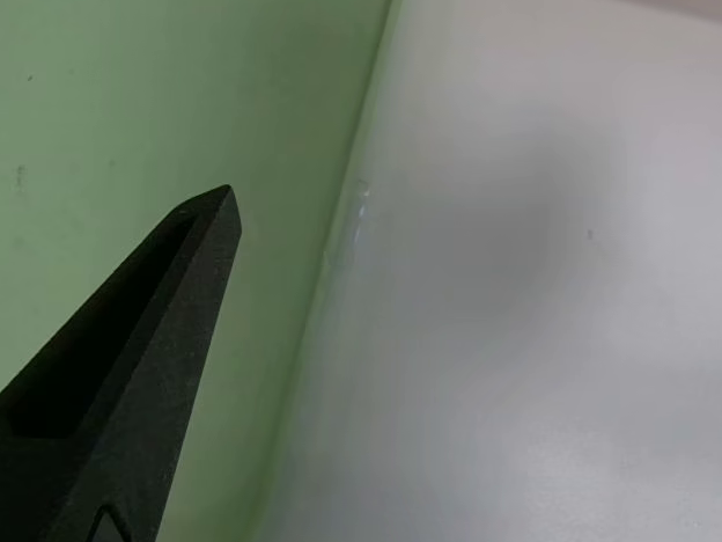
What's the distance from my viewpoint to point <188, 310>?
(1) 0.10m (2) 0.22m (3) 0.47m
(1) 0.10m
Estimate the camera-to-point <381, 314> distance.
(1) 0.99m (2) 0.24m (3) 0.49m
(2) 0.24m
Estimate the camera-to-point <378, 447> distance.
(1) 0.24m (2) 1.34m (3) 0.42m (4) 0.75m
(1) 0.24m
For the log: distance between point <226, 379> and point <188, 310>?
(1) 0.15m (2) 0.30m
(1) 0.15m
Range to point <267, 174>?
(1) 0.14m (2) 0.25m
(2) 0.25m
